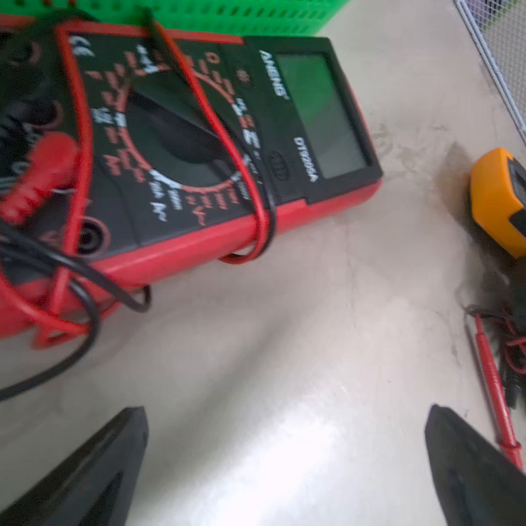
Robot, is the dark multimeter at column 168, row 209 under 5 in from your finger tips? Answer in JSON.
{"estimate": true}

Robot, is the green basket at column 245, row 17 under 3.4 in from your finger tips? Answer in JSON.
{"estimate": false}

